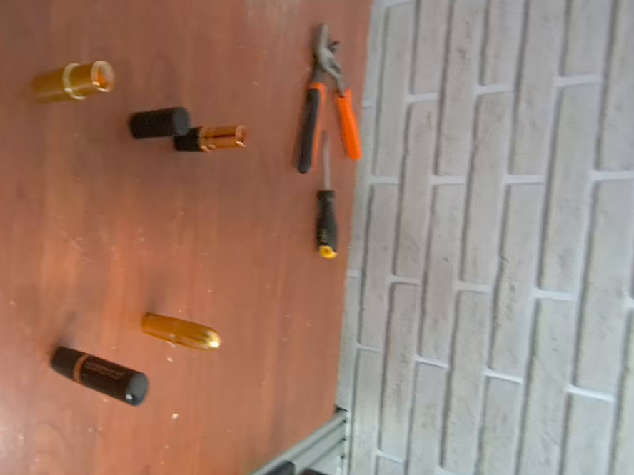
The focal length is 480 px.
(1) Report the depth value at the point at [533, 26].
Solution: Estimated at 799mm.
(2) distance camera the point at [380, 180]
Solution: The camera is 867mm from the point at [380, 180].
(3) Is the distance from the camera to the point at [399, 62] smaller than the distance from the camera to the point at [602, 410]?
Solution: No.
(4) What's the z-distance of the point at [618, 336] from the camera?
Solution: Depth: 748mm.
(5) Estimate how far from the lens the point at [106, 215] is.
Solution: Its depth is about 336mm.
